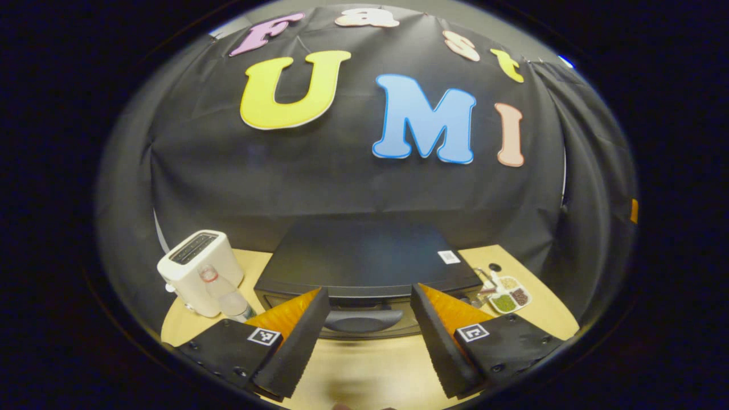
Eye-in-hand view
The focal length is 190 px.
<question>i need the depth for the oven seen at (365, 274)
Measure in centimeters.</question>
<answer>About 25.5 centimeters.</answer>
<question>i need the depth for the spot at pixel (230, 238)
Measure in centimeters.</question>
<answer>About 53.9 centimeters.</answer>
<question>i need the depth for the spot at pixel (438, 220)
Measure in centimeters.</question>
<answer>About 59.1 centimeters.</answer>
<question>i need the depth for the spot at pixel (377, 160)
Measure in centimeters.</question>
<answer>About 50.8 centimeters.</answer>
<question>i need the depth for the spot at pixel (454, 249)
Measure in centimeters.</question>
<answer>About 31.9 centimeters.</answer>
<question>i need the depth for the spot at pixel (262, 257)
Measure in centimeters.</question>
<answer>About 54.9 centimeters.</answer>
